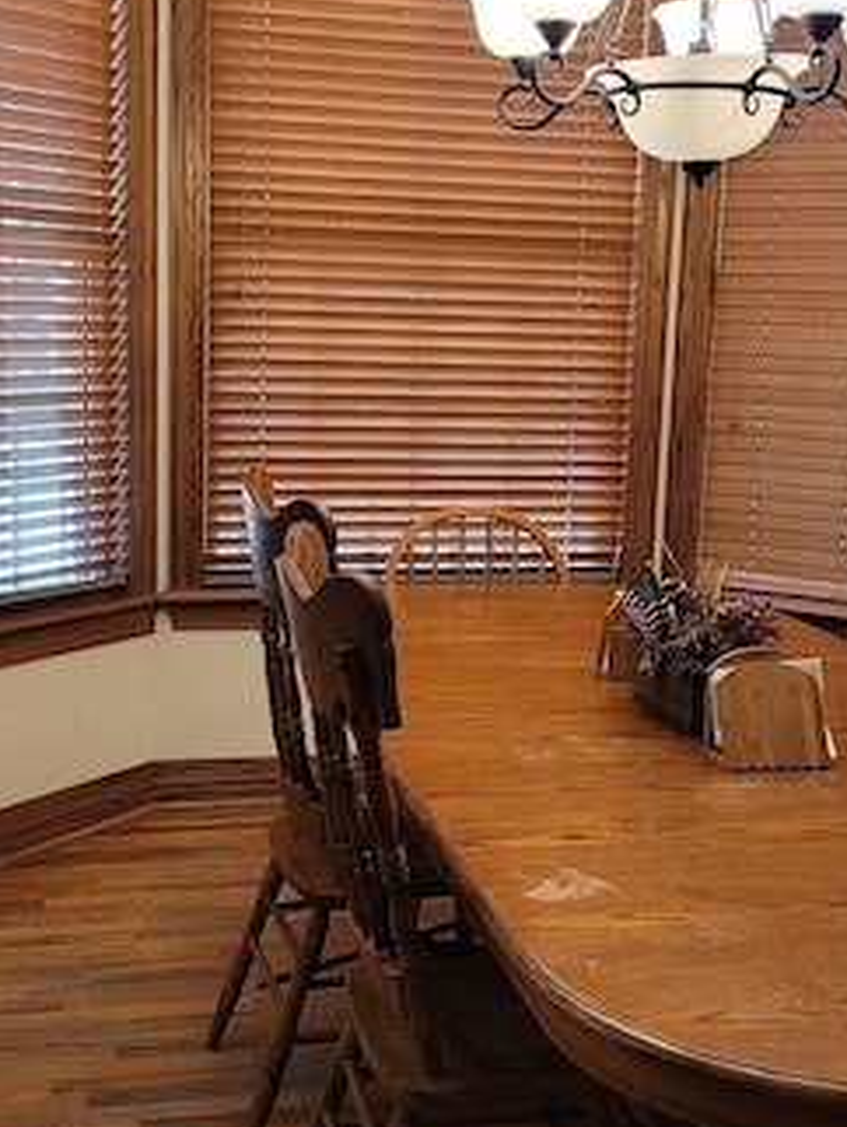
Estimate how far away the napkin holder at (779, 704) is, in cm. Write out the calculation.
Edge pixels: (704, 711), (826, 711)
Physical size ≈ 15.9 cm
Size in the image = 826 − 704 = 122 px
Focal length ≈ 1490 px
Distance = focal length × physical size ÷ size in the image = 1490 × 15.9 ÷ 122 = 194.2 cm
